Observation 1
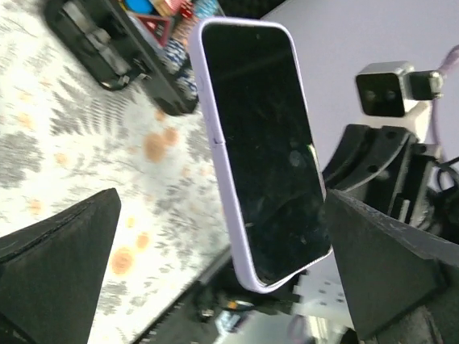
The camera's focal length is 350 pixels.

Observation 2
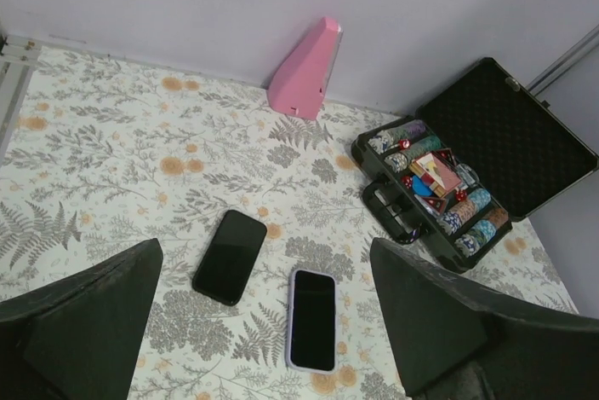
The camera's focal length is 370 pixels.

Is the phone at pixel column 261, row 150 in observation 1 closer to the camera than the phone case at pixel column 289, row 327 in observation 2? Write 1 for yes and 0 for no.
1
